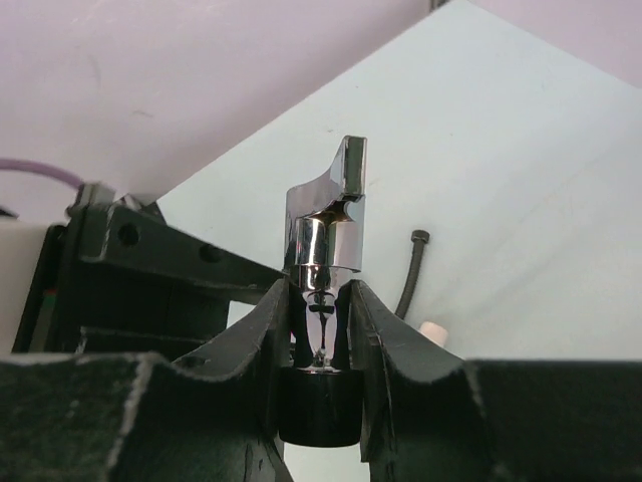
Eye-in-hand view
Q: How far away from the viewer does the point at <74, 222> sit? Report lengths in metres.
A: 0.132 m
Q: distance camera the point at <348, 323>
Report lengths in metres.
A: 0.129 m
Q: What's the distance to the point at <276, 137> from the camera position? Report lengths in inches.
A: 27.7 in
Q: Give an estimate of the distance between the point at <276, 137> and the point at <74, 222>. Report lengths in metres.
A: 0.601 m
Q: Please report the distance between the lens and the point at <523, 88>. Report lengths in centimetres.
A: 61.5 cm
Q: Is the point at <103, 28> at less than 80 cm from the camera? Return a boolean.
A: True
